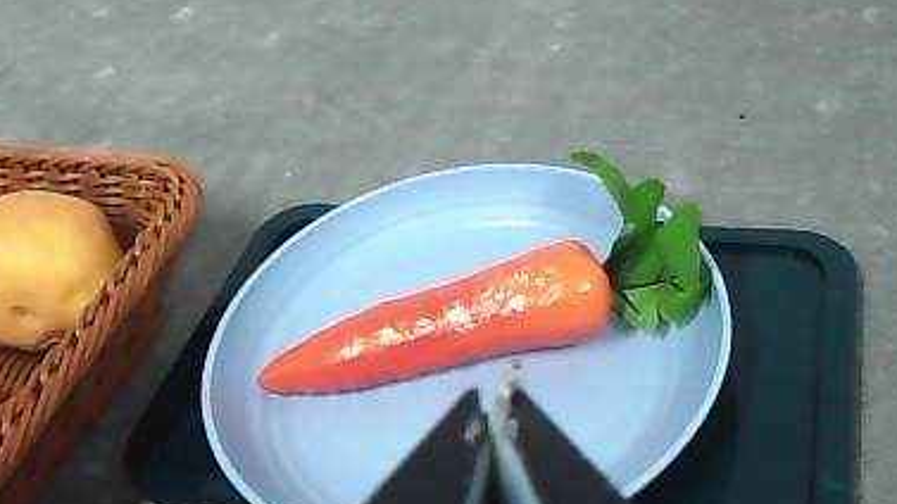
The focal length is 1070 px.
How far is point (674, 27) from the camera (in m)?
0.592
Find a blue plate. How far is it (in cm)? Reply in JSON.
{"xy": [629, 393], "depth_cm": 39.3}
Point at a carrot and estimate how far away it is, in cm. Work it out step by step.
Pixel: (538, 298)
Opposite edges: (281, 352), (607, 283)
Size in the image = √((607 − 281)² + (352 − 283)²) = 333 px
Physical size ≈ 12.6 cm
Distance from the camera = focal length × physical size / size in the image = 1070 × 12.6 / 333 = 40.5 cm
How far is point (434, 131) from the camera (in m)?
0.551
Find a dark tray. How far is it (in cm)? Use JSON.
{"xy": [755, 493], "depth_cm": 36.0}
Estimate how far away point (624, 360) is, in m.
0.406
